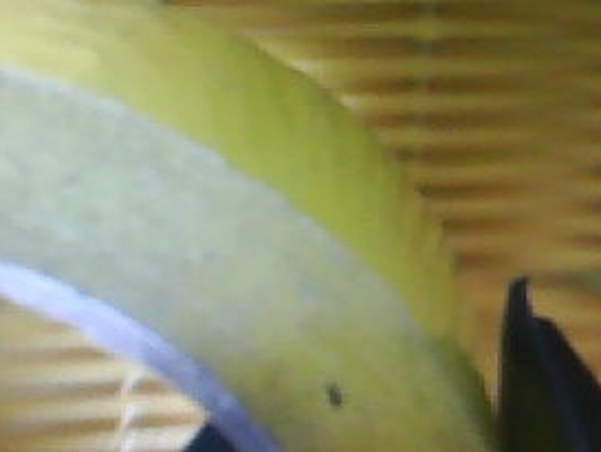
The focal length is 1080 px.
estimated depth of pixel (x=516, y=409)	10 cm
estimated 3D distance, pixel (x=516, y=409) to pixel (x=516, y=155)	7 cm
spatial distance pixel (x=236, y=318) to pixel (x=115, y=389)	10 cm
